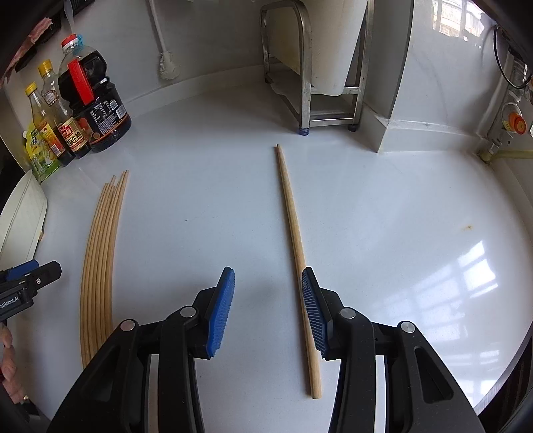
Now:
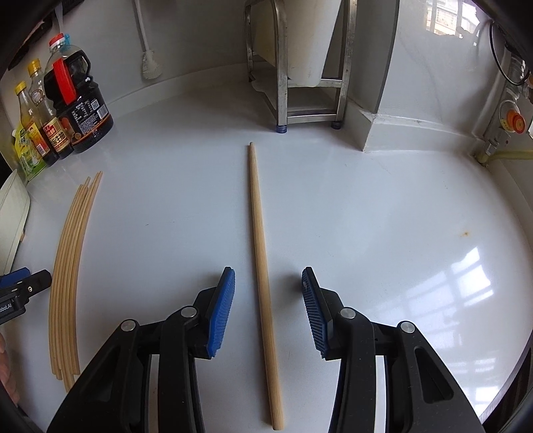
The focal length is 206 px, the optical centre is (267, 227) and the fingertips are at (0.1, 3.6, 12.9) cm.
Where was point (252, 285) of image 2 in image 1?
[291, 275]
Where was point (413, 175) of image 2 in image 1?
[422, 174]
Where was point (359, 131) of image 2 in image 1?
[373, 134]
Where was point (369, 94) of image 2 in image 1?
[383, 100]
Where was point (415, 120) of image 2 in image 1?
[424, 123]
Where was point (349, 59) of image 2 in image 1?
[365, 68]
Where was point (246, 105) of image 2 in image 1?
[267, 106]
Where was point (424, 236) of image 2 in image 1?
[432, 231]
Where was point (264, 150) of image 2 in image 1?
[291, 151]
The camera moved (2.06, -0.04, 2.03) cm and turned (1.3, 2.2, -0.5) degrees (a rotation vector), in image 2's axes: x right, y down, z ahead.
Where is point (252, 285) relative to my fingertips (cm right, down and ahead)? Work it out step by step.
Match in image 1: (291, 275)
Lens distortion: small
Without the rotation = (291, 275) rotated by (-1.3, -2.2, 0.5) degrees = (283, 280)
Shift in x = 283 - 252 = 31 px
Pixels from centre = 283 - 267 = 16 px
Depth = (focal length * move right - pixels from centre * move ahead) / shift = (206 * 2.06 - 16 * 2.03) / 31 = (424.36 - 32.48) / 31 = 391.88 / 31 = 12.6 cm
Right of the camera ≈ -0.9 cm
Down from the camera ≈ 3.7 cm
Offset = (right, down, depth) - fingertips = (-0.9, 3.7, 12.6) - (0.1, 3.6, 12.9) = (-1.0, 0.1, -0.3) cm
Between the fingers? yes
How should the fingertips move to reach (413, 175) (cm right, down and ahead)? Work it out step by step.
Match in image 1: (422, 174)
Lens distortion: too large to triangulate
Depth ≈ 17.8 cm
Right of the camera ≈ 16.0 cm
Down from the camera ≈ -5.6 cm
Offset = (right, down, depth) - fingertips = (16.0, -5.6, 17.8) - (0.1, 3.6, 12.9) = (15.9, -9.2, 4.9) cm
Between the fingers? no
